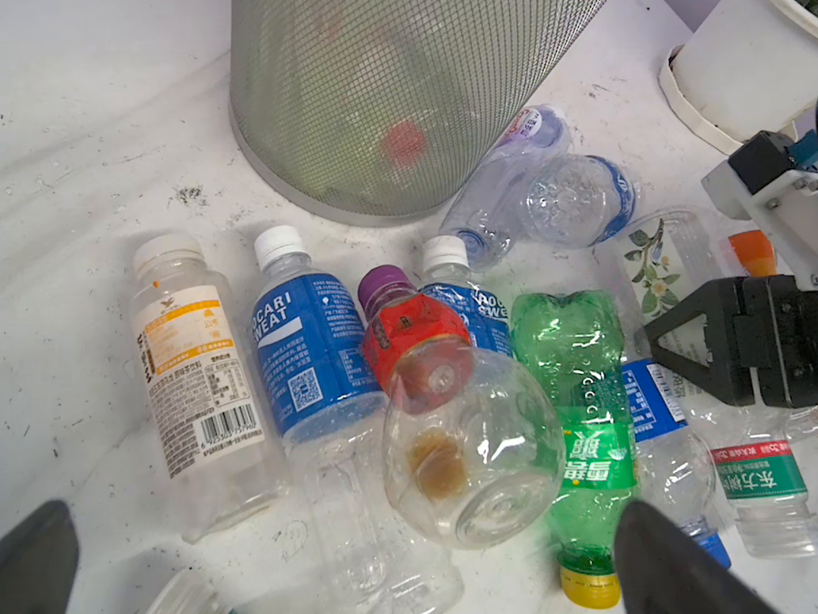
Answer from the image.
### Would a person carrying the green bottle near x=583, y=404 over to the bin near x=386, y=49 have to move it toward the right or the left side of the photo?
left

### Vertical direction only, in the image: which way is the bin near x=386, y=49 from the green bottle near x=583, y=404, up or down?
up

